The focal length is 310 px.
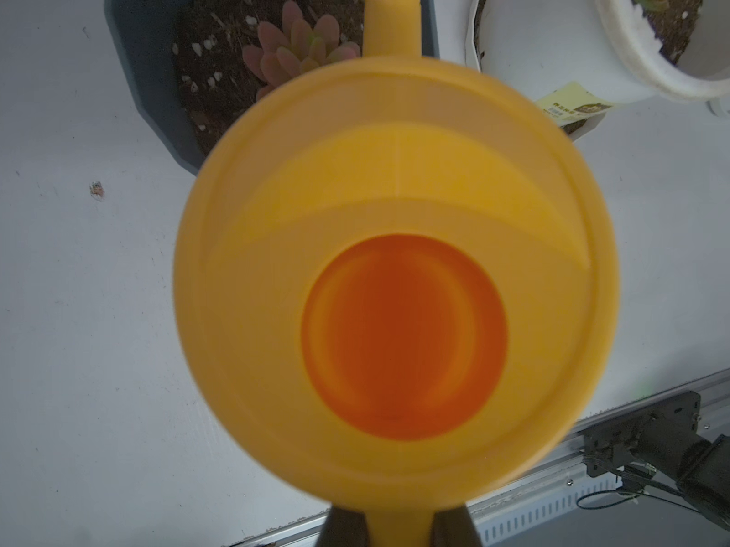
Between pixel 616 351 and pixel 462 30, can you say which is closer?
pixel 462 30

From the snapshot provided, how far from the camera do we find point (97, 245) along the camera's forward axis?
25.0 centimetres

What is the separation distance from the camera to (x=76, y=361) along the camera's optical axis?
0.257m

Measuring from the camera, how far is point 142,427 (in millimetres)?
277

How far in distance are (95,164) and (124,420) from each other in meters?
0.205

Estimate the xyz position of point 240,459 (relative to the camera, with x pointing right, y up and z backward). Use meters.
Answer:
(-0.125, -0.176, -0.304)

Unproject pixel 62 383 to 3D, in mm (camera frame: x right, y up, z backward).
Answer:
(-255, -87, -257)

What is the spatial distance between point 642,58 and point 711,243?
0.415 m

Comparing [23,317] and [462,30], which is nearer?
[23,317]

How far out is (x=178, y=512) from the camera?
0.971 feet

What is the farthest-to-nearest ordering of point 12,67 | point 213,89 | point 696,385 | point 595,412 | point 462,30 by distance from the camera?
point 696,385
point 595,412
point 462,30
point 12,67
point 213,89

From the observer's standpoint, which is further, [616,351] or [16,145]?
[616,351]

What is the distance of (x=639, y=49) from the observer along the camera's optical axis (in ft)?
0.560

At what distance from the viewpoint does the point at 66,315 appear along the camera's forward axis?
0.824 ft

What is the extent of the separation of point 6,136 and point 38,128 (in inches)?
0.81

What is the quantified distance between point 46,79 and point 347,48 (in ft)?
0.739

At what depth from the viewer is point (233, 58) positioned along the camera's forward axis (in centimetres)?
17.8

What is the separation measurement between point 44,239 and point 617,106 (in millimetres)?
444

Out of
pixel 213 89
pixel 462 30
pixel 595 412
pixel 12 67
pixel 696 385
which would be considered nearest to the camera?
pixel 213 89

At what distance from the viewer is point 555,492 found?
39.7 cm

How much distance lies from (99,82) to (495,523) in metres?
0.586

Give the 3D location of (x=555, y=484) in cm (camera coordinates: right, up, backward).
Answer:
(25.2, -26.3, -39.5)

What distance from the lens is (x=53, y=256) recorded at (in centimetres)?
24.4
